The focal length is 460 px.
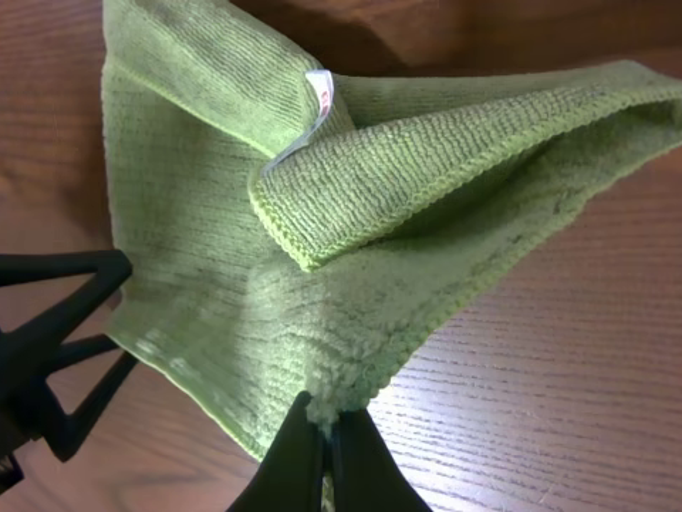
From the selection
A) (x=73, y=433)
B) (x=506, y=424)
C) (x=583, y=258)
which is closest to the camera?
(x=583, y=258)

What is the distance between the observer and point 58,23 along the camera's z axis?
0.29 meters

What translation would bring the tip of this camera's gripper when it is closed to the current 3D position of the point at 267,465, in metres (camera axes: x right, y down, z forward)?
(-0.006, -0.005, -0.031)

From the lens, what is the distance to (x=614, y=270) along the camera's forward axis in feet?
0.61

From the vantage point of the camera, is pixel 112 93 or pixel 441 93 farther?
pixel 112 93

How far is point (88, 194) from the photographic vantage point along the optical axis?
30.0 centimetres

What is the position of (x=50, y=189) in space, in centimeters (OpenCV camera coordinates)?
(-20.6, -4.7, 31.6)

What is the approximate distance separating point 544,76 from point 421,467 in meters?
0.19

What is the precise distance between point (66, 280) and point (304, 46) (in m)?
0.24

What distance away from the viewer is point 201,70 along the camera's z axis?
0.697ft

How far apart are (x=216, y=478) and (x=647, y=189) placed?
10.94 inches

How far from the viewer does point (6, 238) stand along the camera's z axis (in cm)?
34.4

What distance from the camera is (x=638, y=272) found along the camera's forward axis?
0.18m

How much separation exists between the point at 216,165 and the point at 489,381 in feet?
0.56

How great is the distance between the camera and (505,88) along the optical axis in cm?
18.3

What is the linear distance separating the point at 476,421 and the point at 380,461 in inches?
6.67

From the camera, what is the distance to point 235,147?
0.767ft

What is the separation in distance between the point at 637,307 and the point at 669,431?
51 mm

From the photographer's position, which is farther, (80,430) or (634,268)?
(80,430)

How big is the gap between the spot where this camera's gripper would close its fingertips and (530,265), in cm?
13.7

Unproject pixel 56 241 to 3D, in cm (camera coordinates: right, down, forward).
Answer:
(-20.4, -1.1, 32.0)

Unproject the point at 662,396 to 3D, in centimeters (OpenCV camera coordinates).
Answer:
(12.6, 5.5, 18.6)

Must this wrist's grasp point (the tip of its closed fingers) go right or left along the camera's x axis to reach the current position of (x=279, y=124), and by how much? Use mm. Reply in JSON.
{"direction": "left", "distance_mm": 23}

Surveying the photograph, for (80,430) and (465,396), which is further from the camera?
(80,430)

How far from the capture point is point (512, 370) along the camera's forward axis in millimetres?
207

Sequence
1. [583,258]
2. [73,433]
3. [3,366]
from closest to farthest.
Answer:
[3,366]
[583,258]
[73,433]

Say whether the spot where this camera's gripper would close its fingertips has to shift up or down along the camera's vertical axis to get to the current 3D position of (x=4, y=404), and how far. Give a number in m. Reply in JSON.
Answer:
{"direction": "down", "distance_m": 0.022}
